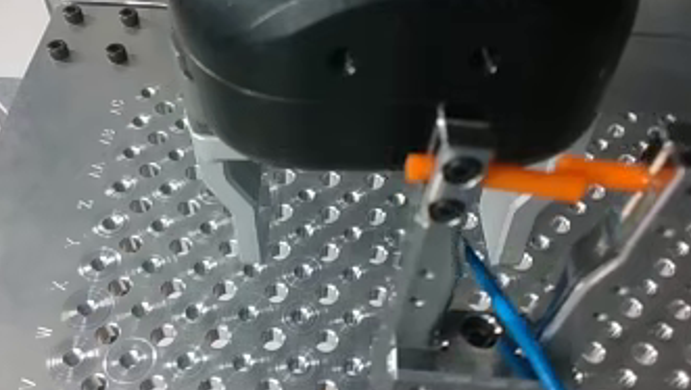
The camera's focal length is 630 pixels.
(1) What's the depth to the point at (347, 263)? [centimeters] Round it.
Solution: Roughly 26 centimeters.
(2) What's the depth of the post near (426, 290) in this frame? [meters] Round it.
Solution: The post near (426, 290) sits about 0.09 meters away.
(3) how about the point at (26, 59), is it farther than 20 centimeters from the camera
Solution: Yes
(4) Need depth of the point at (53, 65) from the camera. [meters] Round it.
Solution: Roughly 0.32 meters from the viewpoint.
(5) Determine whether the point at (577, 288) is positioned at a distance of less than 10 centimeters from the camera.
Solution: Yes
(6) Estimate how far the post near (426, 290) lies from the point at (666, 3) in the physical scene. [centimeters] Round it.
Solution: 38 centimeters or so.
